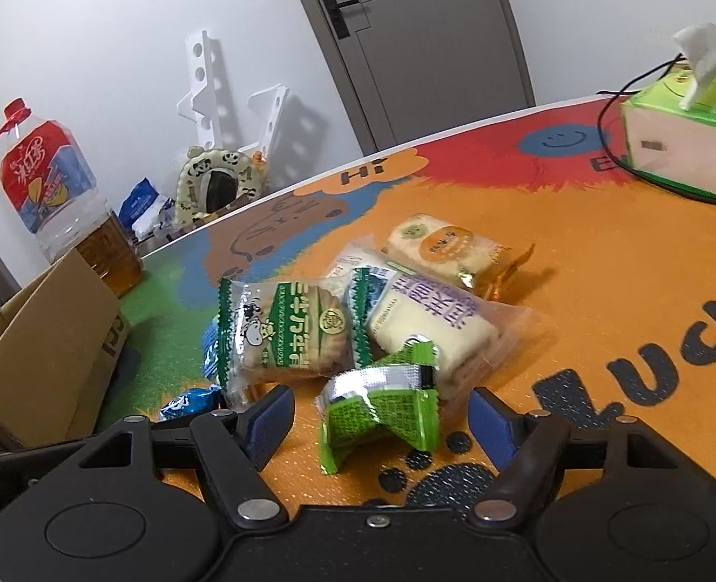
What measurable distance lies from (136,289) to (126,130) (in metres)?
1.71

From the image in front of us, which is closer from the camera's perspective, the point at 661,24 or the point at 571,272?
the point at 571,272

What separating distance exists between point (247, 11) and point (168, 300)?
162.4 centimetres

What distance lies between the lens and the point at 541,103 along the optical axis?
1559 mm

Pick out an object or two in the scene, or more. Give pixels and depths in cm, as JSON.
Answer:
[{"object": "green packet", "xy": [377, 417], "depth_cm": 14.8}, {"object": "large iced-tea bottle", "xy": [53, 195], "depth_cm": 35.5}, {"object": "white bread packet", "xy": [431, 325], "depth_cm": 16.7}, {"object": "orange-labelled packet", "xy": [442, 249], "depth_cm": 21.5}, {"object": "cow-print biscuit packet", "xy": [290, 336], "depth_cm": 19.3}, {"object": "green tissue box", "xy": [690, 136], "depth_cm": 17.9}]

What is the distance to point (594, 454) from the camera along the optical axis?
0.260 feet

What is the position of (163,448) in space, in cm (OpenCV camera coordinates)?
(-4.7, 3.8, 8.4)

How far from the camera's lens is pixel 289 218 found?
406mm

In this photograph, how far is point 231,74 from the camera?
1.56 m

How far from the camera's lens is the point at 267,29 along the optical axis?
1456 millimetres

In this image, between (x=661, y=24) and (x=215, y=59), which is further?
(x=215, y=59)

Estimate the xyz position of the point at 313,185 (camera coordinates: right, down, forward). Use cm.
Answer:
(-5.2, -12.2, 45.7)

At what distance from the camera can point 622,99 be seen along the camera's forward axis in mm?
367

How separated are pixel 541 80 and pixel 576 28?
1.591 ft

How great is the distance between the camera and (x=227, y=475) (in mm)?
66

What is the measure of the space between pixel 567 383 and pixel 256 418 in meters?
0.12

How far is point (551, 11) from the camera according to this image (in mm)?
1073

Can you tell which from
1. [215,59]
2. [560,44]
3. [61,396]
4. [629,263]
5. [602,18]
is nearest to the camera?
[629,263]
